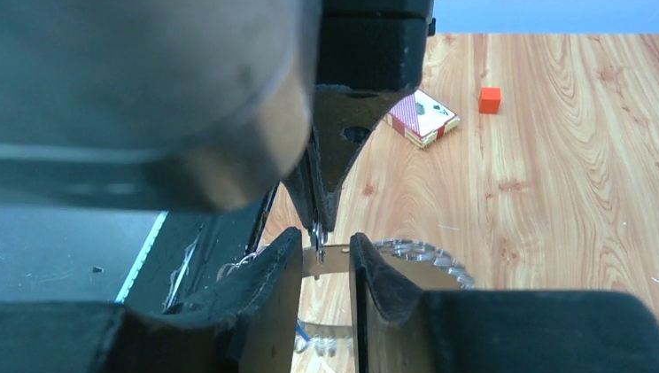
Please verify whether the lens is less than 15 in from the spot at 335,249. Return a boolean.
true
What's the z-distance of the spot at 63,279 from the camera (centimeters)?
44.7
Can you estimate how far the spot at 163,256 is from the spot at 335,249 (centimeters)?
34.3
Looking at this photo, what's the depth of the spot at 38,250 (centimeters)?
47.8
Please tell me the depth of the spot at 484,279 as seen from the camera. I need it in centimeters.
38.2
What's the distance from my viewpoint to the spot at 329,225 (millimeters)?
161
